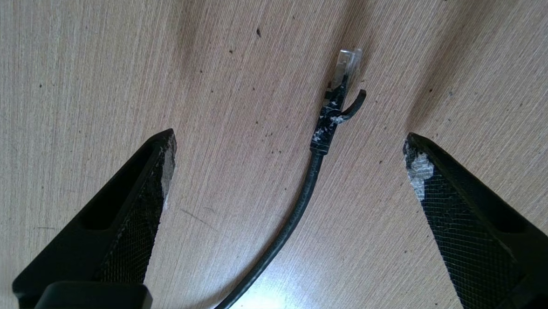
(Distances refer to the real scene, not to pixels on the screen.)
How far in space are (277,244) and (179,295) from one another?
8.0 centimetres

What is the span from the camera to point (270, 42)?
12.7cm

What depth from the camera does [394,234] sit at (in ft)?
0.537

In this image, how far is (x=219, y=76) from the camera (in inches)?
5.28

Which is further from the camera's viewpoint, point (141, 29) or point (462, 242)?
point (141, 29)

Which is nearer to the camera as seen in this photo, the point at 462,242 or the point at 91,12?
the point at 462,242

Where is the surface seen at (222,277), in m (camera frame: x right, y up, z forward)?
(-0.032, -0.076, 0.185)

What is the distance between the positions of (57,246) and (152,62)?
0.305 feet

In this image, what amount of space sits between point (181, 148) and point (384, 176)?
0.102 m

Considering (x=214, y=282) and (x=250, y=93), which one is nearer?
(x=250, y=93)

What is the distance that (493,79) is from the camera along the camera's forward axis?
0.423ft

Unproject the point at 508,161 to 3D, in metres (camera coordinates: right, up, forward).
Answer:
(0.109, -0.003, 0.143)

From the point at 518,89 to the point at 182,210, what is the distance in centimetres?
16.9

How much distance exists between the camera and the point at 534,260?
0.069 metres

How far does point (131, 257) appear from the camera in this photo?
79mm

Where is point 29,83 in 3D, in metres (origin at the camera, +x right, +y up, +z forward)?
(-0.121, 0.035, 0.144)

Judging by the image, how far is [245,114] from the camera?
140mm

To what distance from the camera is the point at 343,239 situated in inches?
6.57

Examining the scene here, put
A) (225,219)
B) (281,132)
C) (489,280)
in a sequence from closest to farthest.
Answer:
(489,280) → (281,132) → (225,219)

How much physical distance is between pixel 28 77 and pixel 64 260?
0.125m

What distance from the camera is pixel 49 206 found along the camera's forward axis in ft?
0.575

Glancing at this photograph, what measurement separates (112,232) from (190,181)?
88 mm

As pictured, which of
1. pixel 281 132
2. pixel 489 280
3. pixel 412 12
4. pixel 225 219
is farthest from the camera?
pixel 225 219
